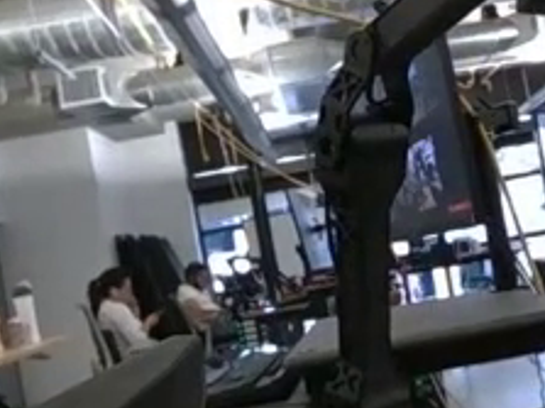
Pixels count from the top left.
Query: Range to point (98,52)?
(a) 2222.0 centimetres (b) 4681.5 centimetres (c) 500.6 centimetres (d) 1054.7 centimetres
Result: c
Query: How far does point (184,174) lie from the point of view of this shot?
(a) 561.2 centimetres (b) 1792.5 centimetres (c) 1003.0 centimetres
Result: a
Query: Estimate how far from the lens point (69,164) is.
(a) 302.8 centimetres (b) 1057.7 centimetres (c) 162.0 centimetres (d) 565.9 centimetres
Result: d
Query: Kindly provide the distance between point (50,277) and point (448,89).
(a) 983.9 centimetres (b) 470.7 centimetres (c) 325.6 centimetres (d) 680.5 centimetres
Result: b
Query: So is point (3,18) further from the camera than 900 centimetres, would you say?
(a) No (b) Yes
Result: a
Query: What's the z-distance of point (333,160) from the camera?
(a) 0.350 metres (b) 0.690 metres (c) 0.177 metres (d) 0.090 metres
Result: b
